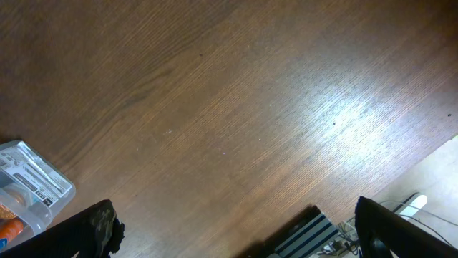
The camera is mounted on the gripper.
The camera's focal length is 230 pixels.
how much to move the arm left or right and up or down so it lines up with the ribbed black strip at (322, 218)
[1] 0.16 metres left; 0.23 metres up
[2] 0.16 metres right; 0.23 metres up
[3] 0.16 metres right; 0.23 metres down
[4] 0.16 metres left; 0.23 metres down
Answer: 3
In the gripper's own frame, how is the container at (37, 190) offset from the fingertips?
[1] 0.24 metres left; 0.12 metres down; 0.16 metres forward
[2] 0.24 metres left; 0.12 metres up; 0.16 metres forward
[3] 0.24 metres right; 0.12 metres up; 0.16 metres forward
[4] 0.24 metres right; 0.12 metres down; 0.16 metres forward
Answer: 1
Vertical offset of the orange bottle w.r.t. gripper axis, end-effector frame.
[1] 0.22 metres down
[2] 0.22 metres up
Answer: 1
